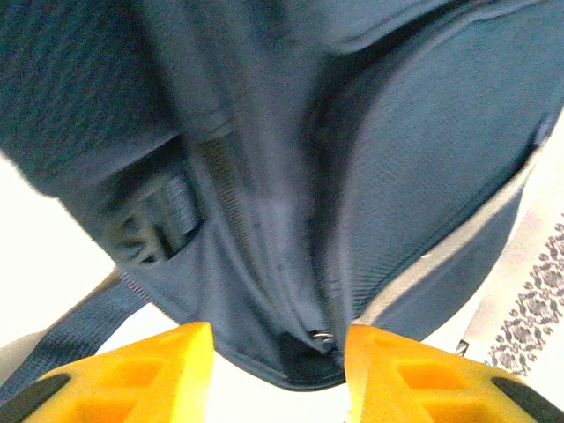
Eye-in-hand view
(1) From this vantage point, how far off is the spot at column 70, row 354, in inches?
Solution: Somewhere near 6.0 in.
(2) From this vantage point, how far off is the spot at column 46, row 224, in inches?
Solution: Somewhere near 5.1 in.
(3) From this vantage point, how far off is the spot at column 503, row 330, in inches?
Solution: Somewhere near 26.3 in.
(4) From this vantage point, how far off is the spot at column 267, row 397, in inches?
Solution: Somewhere near 11.1 in.
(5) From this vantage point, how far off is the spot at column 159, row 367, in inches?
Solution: Somewhere near 2.8 in.
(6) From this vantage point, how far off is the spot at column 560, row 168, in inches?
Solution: Somewhere near 24.2 in.
